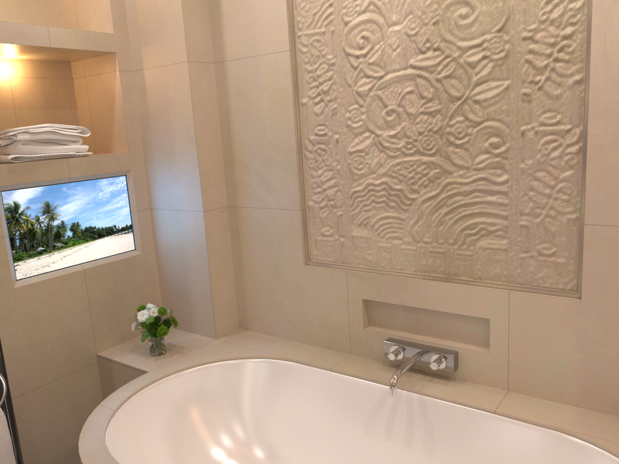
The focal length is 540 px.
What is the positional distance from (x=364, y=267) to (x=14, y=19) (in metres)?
1.90

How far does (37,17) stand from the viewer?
2469mm

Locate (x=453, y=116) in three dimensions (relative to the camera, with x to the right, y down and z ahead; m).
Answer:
(0.49, -0.39, 1.81)

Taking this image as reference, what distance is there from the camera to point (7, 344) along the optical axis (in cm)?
209

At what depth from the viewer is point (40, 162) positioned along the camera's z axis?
2.15 metres

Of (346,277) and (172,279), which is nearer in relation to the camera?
(346,277)

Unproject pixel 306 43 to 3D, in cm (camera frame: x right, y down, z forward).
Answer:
(-1, -74, 209)

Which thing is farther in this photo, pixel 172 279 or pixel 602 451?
pixel 172 279

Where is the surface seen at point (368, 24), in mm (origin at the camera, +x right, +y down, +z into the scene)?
(212, -747, 1929)

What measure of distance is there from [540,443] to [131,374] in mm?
1589

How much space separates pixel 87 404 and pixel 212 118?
54.6 inches

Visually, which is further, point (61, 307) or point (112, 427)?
point (61, 307)

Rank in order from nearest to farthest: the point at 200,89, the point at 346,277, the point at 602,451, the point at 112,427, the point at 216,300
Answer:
the point at 602,451
the point at 112,427
the point at 346,277
the point at 200,89
the point at 216,300

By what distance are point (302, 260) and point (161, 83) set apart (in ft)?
3.28

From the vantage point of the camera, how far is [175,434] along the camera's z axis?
2123mm

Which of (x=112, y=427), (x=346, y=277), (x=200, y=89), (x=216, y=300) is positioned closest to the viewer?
(x=112, y=427)

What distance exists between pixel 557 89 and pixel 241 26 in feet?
4.19

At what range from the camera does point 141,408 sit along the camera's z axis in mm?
2037

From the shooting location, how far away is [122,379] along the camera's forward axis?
2.32 meters

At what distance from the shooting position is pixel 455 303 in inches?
75.2

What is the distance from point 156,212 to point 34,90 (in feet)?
2.57

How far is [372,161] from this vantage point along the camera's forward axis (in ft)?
6.65

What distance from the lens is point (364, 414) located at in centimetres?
200
